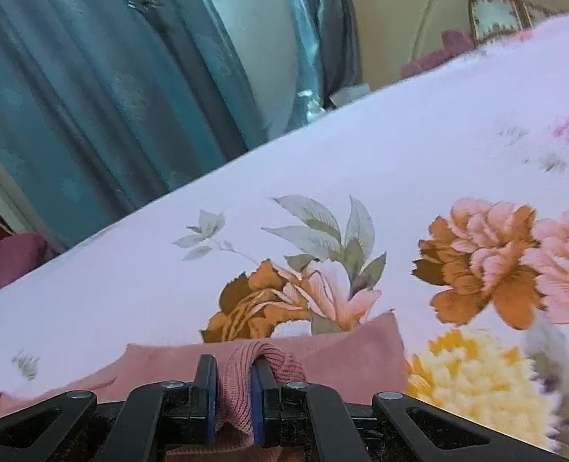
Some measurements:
Q1. Would you say the floral-print bedsheet at pixel column 489, row 167 lies more than 0.14 m from where the camera is? Write 1 for yes and 0 for no.
A1. 1

Q2. How far off is the pink knit garment at pixel column 352, row 353 from whoever took this picture, in meters? Use a full sentence.
A2. The depth at the pink knit garment at pixel column 352, row 353 is 0.241 m.

Q3. How far does the surface at column 261, row 277 lie from the point of view of this shot, in meters? Use a full sentence.
A3. From where the picture was taken, the surface at column 261, row 277 is about 0.332 m away.

Q4. What's the camera depth reading for the surface at column 65, row 99, in meters? Use a full sentence.
A4. Seen from the camera, the surface at column 65, row 99 lies at a depth of 1.096 m.

Q5. How far away from the viewer does the surface at column 315, row 67 sit, in meters? Use a full sentence.
A5. The distance from the camera to the surface at column 315, row 67 comes out to 1.151 m.

Q6. Has the surface at column 335, row 217 got more than 0.7 m of space between it and the camera? Write 1 for yes and 0 for no.
A6. 0

Q7. Are the camera and the surface at column 92, row 314 more than 0.3 m apart? Write 1 for yes and 0 for no.
A7. 1

Q8. camera to the surface at column 514, row 84 distance pls
Measure in meters. Use a full sentence.
A8. The surface at column 514, row 84 sits 0.402 m from the camera.

